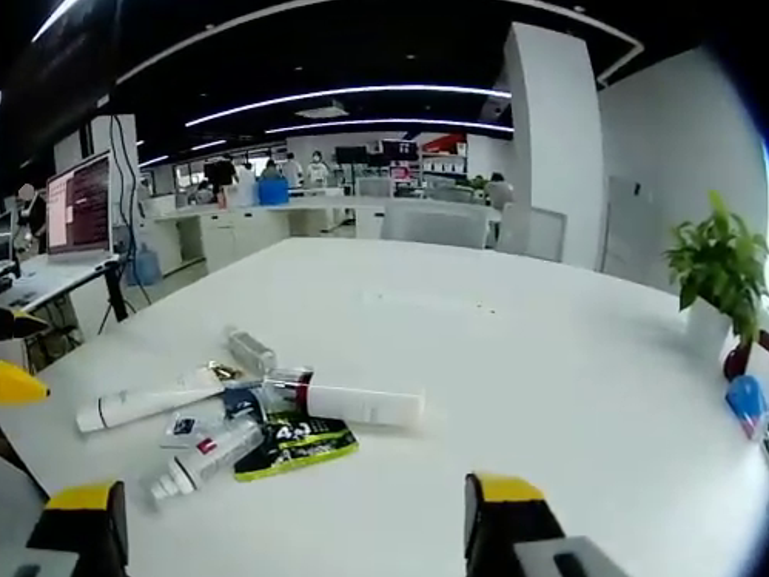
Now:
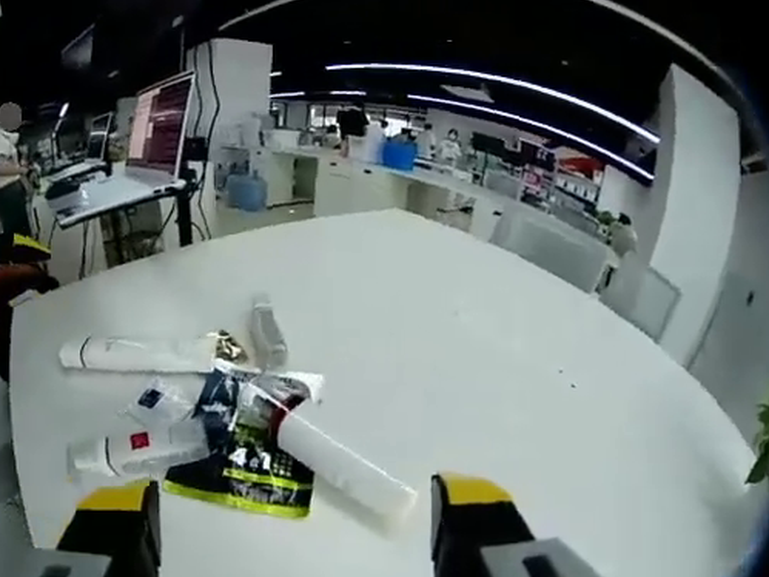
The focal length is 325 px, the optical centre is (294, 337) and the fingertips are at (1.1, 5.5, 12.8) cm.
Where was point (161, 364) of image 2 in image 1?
[177, 399]
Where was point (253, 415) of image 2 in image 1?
[277, 403]
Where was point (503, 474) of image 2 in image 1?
[485, 394]
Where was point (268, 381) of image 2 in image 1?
[278, 375]
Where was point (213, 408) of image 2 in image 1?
[241, 412]
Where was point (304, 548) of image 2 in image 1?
[367, 469]
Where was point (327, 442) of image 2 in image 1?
[346, 391]
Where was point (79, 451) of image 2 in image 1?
[153, 479]
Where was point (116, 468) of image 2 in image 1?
[194, 478]
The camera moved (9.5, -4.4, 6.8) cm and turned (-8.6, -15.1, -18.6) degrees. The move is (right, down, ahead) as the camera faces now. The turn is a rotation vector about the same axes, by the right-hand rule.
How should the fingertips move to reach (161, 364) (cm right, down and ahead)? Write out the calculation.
Match in image 1: (177, 399)
Lens distortion: small
With the camera's turn undone = (177, 399) rotated by (8.6, 15.1, 18.6) degrees = (262, 324)
Disparity in x = 262 − 161 = 101 px
Pixels from centre = 262 − 294 = -32 px
Depth = (focal length × move right − pixels from centre × move ahead) / disparity = (325 × 9.5 − (-32) × 6.8) / 101 = (3087.5 − (-217.6)) / 101 = 3305.1 / 101 = 32.7 cm
Right of the camera ≈ -14.4 cm
Down from the camera ≈ 3.0 cm
Offset = (right, down, depth) − fingertips = (-14.4, 3.0, 32.7) − (1.1, 5.5, 12.8) = (-15.5, -2.5, 19.9) cm
If I closed now, would that point be between the fingertips? no
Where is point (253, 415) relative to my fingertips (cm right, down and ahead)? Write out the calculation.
Match in image 1: (277, 403)
Lens distortion: small
With the camera's turn undone = (277, 403) rotated by (8.6, 15.1, 18.6) degrees = (349, 360)
Disparity in x = 349 − 253 = 96 px
Pixels from centre = 349 − 294 = 55 px
Depth = (focal length × move right − pixels from centre × move ahead) / disparity = (325 × 9.5 − 55 × 6.8) / 96 = (3087.5 − 374) / 96 = 2713.5 / 96 = 28.3 cm
Right of the camera ≈ -3.7 cm
Down from the camera ≈ 7.0 cm
Offset = (right, down, depth) − fingertips = (-3.7, 7.0, 28.3) − (1.1, 5.5, 12.8) = (-4.8, 1.5, 15.5) cm
If I closed now, would that point be between the fingertips? no
